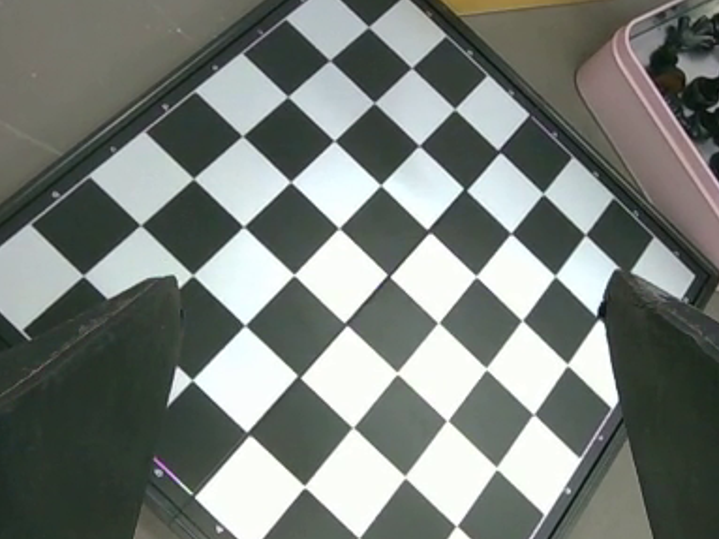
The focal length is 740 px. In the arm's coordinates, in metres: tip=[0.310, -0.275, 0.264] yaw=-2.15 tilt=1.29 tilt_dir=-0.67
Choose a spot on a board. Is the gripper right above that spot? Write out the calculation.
Board: pixel (336, 256)
Going straight down, the gripper lands at: (252, 416)
Offset right in the picture: about 0.037 m
Offset up in the picture: about 0.083 m
Picture right, in the arm's axes = (cos(yaw), sin(yaw)) = (cos(-2.15), sin(-2.15)) = (-0.547, -0.837)
Picture up, in the arm's axes = (-sin(yaw), cos(yaw)) = (0.837, -0.547)
Move = offset right * picture right + offset up * picture up = 0.037 * (-0.547, -0.837) + 0.083 * (0.837, -0.547) = (0.049, -0.076) m
Target = tip + move = (0.310, -0.275) + (0.049, -0.076) = (0.359, -0.351) m
Distance to move = sqrt(0.049^2 + (-0.076)^2) = 0.090 m
Lined up (within 0.02 m)? 0.090 >= 0.02, so no
